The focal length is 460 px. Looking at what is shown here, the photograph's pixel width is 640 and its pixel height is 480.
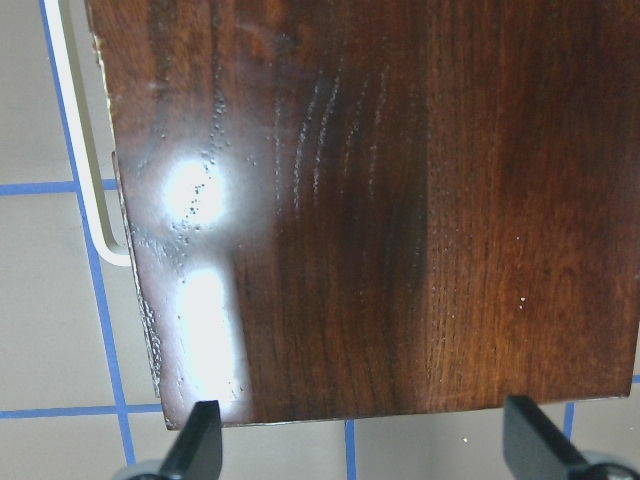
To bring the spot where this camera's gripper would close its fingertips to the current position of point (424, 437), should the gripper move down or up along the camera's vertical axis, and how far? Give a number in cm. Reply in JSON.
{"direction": "down", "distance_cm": 15.7}

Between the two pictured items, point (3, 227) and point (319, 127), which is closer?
point (319, 127)

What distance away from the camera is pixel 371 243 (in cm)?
23.1

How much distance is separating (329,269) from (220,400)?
9.6cm

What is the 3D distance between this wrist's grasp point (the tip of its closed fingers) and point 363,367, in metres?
0.09

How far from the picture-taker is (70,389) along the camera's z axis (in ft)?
1.59

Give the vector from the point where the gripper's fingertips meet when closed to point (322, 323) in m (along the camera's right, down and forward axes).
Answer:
(-0.013, -0.015, 0.082)

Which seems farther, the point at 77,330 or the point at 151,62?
the point at 77,330

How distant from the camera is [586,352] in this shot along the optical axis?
25.0 cm

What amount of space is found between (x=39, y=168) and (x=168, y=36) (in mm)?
295

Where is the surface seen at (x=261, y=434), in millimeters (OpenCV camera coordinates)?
(-66, 209, 502)

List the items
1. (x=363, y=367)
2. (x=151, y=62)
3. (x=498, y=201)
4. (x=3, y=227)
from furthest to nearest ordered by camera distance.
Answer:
(x=3, y=227) → (x=363, y=367) → (x=498, y=201) → (x=151, y=62)

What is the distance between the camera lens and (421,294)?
0.24 metres

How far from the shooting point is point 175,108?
8.32 inches

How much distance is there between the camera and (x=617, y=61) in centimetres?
21.1

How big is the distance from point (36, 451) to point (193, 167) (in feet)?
1.52

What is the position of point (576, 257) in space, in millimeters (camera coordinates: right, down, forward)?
(129, 8, 236)

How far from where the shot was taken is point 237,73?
20.8 centimetres

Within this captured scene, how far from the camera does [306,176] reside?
221 mm

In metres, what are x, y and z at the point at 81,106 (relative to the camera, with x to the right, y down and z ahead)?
(-0.139, -0.078, 0.267)

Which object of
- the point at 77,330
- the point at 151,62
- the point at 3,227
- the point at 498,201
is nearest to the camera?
the point at 151,62

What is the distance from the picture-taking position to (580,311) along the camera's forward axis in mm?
244

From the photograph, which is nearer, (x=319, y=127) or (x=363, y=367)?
(x=319, y=127)

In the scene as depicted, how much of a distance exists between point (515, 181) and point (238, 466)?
1.448 ft

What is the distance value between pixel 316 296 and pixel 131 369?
327mm

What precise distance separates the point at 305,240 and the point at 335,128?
2.20 inches

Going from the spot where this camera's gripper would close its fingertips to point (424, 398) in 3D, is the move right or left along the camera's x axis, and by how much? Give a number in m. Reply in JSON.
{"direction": "right", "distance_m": 0.044}
